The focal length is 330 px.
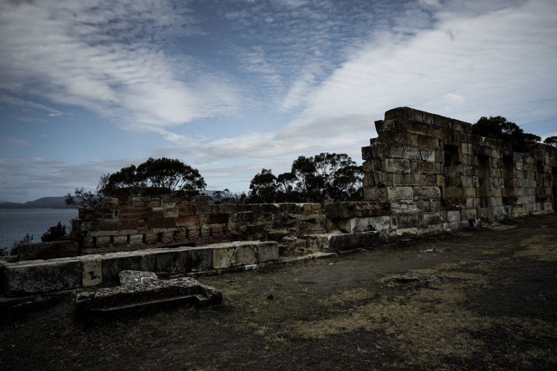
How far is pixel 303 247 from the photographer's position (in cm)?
746

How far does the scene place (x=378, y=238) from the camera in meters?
7.93

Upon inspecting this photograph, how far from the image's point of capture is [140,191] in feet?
38.1

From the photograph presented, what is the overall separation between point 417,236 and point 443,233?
1.16 m

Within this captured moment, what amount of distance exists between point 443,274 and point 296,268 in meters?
2.41

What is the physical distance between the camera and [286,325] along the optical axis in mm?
3209

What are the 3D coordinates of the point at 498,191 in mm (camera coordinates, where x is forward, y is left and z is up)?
(11754, -8168, -226)

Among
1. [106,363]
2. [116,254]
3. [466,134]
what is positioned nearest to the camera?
[106,363]

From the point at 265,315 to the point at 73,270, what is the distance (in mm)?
2925

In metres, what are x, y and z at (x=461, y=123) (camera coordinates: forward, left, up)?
(10.47, -6.05, 2.05)

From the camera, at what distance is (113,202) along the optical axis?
11.1 meters

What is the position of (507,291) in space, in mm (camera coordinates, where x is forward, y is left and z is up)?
(3838, -2759, -1273)

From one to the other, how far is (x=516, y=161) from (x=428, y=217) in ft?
24.3

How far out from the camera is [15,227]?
74.0 metres

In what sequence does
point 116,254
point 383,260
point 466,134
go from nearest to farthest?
point 116,254, point 383,260, point 466,134

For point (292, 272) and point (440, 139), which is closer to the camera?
point (292, 272)

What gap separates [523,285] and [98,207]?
11259 millimetres

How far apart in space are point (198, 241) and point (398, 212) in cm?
732

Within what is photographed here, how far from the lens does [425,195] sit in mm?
9164

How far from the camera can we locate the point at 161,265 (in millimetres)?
5352

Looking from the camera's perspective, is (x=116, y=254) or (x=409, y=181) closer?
(x=116, y=254)

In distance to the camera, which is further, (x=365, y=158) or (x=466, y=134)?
(x=466, y=134)

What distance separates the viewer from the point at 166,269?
5.37 meters
